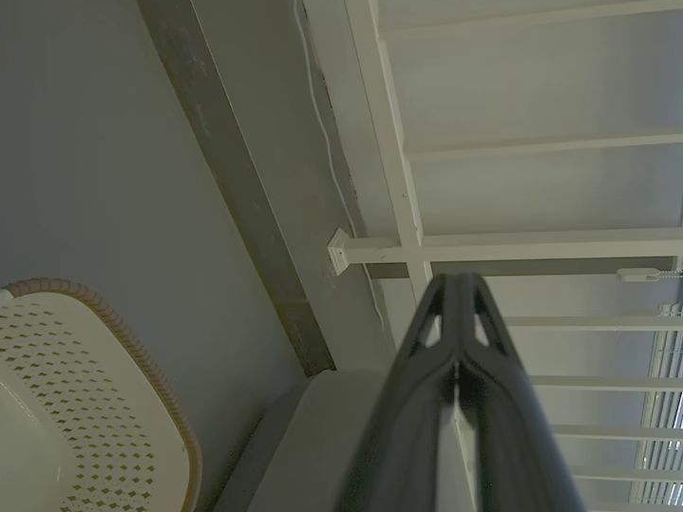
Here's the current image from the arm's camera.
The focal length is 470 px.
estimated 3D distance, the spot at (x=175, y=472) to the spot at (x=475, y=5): 851 millimetres.
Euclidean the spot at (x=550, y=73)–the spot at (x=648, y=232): 358 millimetres.
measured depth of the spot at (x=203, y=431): 710 millimetres.
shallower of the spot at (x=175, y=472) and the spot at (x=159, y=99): The spot at (x=175, y=472).
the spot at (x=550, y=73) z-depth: 833 millimetres.
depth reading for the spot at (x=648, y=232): 719 millimetres.
